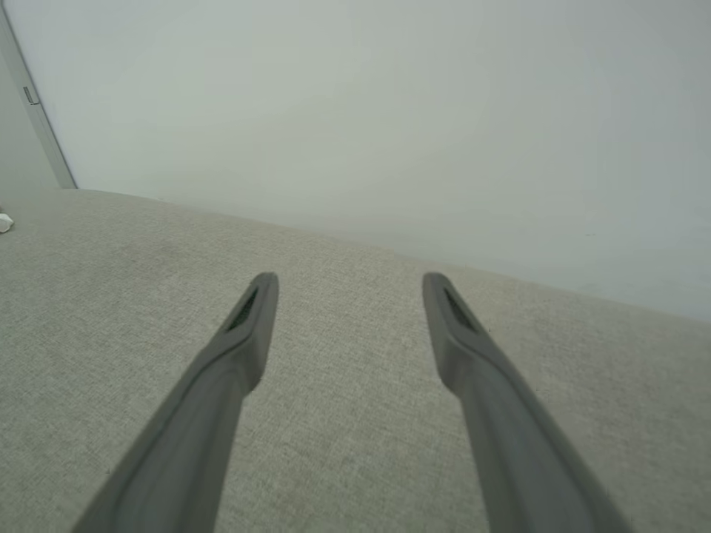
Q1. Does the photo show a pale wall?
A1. Yep.

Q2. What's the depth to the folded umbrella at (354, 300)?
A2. No folded umbrella in view, so I can't say.

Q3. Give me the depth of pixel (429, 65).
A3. About 396 mm.

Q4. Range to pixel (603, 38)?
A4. Roughly 326 mm from the viewpoint.

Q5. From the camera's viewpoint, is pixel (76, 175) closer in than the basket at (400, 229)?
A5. The camera can't see the basket from here.

